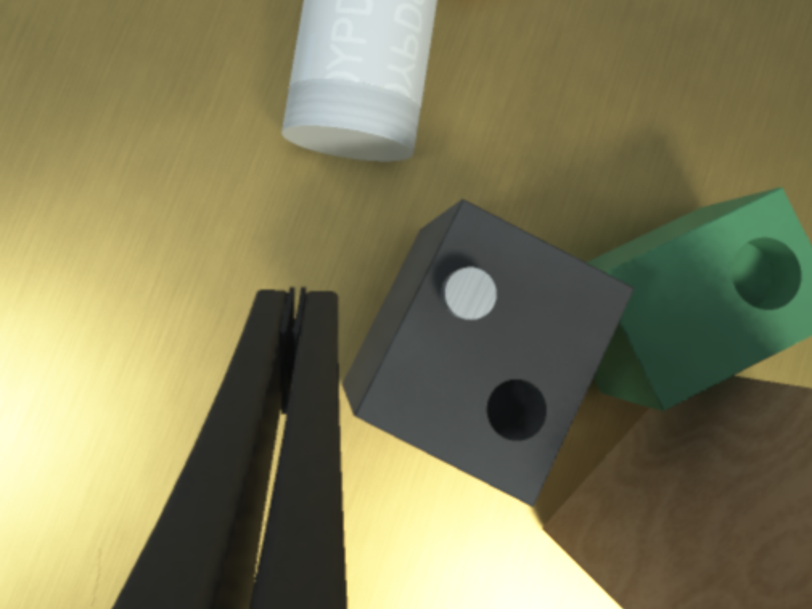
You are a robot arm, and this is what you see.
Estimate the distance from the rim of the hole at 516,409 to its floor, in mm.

19 mm

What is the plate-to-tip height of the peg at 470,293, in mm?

6 mm

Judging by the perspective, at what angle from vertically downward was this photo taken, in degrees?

7°

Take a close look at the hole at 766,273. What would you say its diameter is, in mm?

22 mm

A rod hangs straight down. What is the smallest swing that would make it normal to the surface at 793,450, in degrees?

90°

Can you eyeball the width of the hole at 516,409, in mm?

16 mm

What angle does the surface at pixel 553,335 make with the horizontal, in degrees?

0°

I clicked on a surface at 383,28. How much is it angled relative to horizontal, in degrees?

13°

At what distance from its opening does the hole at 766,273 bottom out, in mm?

15 mm

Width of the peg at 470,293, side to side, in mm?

13 mm

